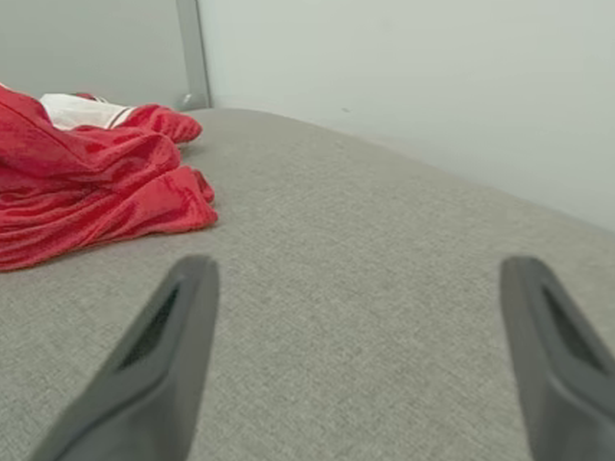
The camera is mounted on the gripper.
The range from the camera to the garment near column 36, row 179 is 41.0 centimeters.
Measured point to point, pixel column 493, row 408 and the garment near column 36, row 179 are 28.0 centimeters apart.
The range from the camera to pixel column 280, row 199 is 47.7 centimeters.
